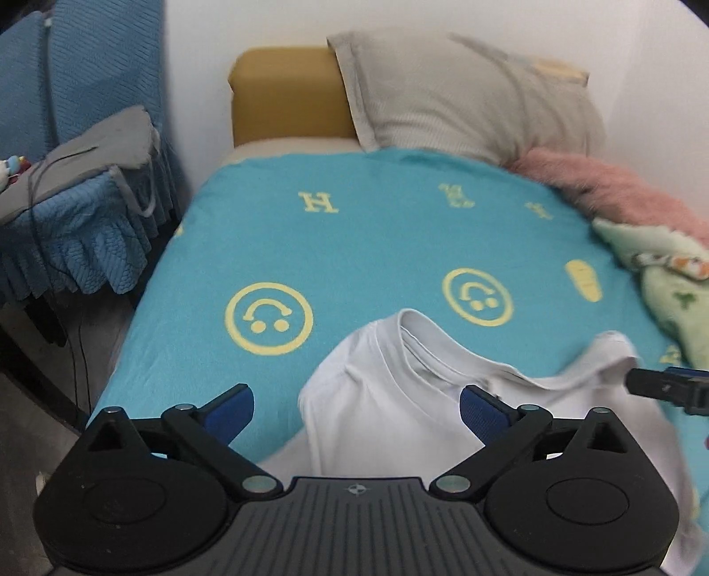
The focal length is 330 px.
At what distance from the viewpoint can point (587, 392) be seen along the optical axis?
0.594ft

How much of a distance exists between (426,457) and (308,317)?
11.3 cm

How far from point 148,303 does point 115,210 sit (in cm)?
39.9

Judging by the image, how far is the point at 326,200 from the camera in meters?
0.311

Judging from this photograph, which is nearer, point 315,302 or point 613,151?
point 315,302

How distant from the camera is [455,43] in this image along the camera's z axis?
0.422 metres

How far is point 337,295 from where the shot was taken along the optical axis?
226 mm

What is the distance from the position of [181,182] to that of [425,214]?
29.93 inches

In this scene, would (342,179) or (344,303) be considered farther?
(342,179)

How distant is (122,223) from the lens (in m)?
0.473

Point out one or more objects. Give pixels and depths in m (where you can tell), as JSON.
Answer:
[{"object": "grey pillow", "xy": [465, 92], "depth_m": 0.448}, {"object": "teal bedsheet", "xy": [354, 247], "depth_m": 0.264}, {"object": "white T-shirt", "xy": [381, 398]}, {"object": "blue-covered chair", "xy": [89, 212], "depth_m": 0.390}, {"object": "mustard cushion", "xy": [288, 92], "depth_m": 0.501}]

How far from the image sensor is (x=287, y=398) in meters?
0.170

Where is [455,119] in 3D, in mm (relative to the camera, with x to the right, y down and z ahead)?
(157, -305, 454)

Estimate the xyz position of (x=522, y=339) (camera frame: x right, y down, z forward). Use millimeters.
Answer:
(120, 22, 219)

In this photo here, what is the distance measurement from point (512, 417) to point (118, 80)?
36.07 inches

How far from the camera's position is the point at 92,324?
60.4 cm

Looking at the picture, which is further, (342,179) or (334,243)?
(342,179)

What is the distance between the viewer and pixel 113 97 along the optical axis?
19.50 inches
